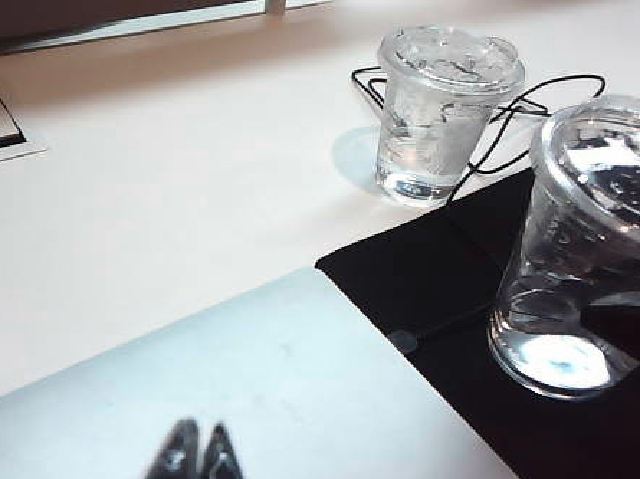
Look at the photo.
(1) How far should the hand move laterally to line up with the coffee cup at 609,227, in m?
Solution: 0.137 to the right
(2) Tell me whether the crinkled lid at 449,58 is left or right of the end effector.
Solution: right
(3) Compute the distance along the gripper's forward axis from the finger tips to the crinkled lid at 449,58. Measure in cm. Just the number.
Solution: 35.8
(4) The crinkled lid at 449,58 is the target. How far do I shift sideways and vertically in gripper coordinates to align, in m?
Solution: 0.127 to the right, then 0.057 down
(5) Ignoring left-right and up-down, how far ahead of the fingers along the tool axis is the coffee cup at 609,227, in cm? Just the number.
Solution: 14.6
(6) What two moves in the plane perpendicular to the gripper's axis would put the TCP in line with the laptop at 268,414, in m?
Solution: 0.008 to the right, then 0.164 down
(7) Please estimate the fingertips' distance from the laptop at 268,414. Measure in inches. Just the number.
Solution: 8.8
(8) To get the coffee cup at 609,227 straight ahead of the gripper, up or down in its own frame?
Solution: down
